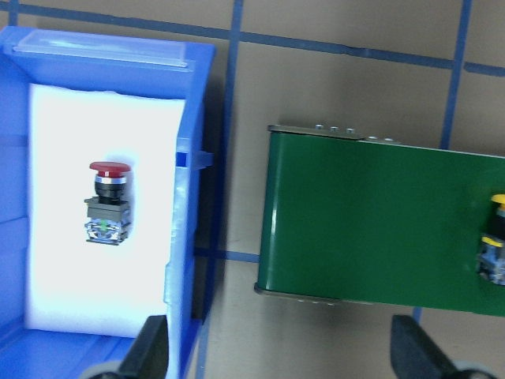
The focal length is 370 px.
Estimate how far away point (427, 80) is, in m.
0.39
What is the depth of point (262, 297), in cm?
41.9
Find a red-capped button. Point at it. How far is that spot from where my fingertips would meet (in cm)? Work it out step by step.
Where the fingertips would meet: at (282, 322), depth ≈ 16.0 cm
Red-capped button: at (107, 169), depth ≈ 34.2 cm
Forward = object depth − fingertip depth = 34.2 − 16.0 = 18.2 cm
Right of the fingertips ≈ -15.0 cm
Down from the fingertips ≈ -7.8 cm
Distance = √(forward² + right² + down²) = √(18.2² + (-15.0)² + (-7.8)²) = 24.8 cm
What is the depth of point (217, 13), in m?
0.39
